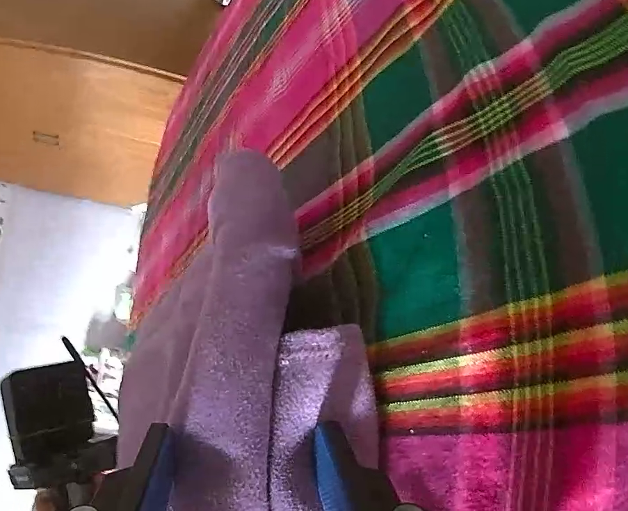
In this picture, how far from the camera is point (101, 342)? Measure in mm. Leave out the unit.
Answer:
1470
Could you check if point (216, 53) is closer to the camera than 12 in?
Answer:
No
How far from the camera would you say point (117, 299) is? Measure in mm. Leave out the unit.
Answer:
1562
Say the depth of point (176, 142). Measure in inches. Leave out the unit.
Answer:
22.3
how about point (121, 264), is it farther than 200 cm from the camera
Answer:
No
